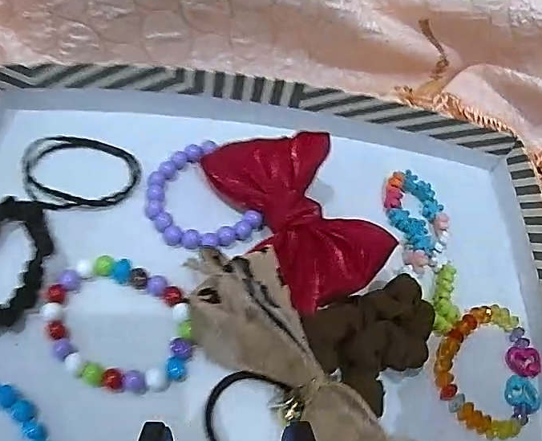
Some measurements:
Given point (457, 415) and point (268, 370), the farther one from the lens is point (457, 415).
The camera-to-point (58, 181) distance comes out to 248 mm.
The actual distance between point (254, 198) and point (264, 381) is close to 88 mm.
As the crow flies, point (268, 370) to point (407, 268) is 109 mm.
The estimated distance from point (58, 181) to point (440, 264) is 214 mm.
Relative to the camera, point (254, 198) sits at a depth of 243 mm.
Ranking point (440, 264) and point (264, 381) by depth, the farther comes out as point (440, 264).
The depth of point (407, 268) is 257 mm.
